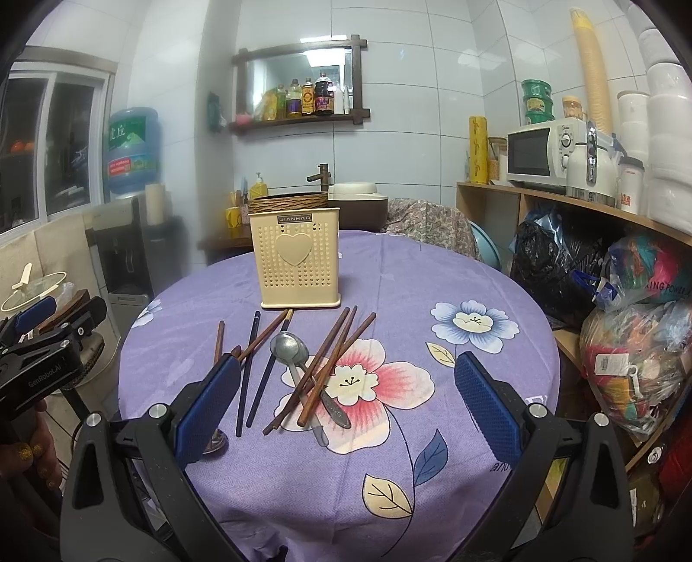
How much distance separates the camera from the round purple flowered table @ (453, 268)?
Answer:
57.0 centimeters
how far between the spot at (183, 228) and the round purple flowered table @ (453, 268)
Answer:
114.4 centimeters
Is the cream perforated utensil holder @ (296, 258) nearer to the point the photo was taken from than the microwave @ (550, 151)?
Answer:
yes
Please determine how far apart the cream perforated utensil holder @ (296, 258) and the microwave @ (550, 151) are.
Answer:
90.4 centimeters
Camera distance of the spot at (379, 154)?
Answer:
132.3 centimeters
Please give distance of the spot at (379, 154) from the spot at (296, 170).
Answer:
45.5 centimeters
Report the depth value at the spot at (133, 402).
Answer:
21.1 centimeters
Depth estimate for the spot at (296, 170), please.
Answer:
135.6 centimeters
